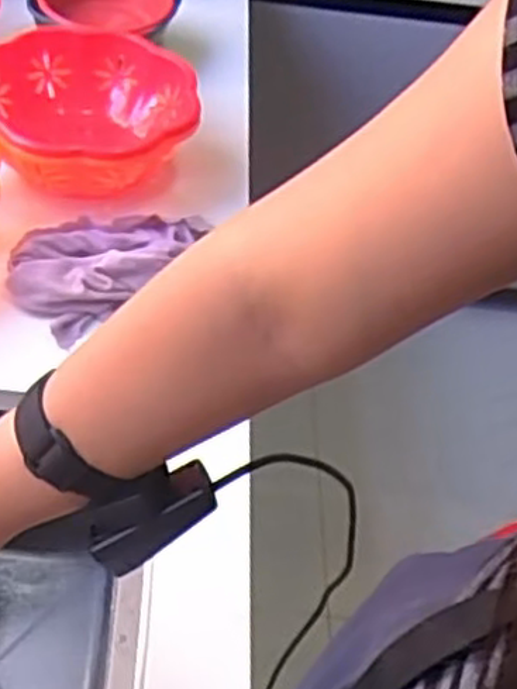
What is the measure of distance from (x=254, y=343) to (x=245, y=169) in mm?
717

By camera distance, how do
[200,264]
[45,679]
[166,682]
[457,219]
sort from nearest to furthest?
[457,219] < [200,264] < [166,682] < [45,679]

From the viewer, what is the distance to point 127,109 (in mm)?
1040

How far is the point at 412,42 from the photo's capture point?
5.285 ft

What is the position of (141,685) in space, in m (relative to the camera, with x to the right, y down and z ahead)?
(-0.082, 0.237, 0.629)

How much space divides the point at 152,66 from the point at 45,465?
2.345ft

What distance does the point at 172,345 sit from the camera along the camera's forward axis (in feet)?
1.278

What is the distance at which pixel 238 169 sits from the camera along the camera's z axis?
1.070 meters

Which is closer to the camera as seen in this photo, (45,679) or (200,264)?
(200,264)

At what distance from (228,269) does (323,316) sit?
0.046 m

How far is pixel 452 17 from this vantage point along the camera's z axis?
160.5cm

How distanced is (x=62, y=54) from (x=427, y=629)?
2.769 feet

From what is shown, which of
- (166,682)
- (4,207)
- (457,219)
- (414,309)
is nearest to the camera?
(457,219)

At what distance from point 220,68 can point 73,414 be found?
0.866m

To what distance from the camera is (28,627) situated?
84.9 cm

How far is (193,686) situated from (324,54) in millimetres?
1204

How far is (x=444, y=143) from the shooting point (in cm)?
29.5

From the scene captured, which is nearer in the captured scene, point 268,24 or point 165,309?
point 165,309

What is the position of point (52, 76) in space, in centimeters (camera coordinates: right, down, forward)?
(-23.9, -31.1, 104.2)

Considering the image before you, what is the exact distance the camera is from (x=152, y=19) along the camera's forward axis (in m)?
1.144

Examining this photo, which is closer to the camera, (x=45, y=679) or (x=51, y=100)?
(x=45, y=679)

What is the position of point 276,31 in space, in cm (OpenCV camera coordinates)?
(2.7, -52.3, 154.7)

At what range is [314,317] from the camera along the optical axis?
14.08 inches
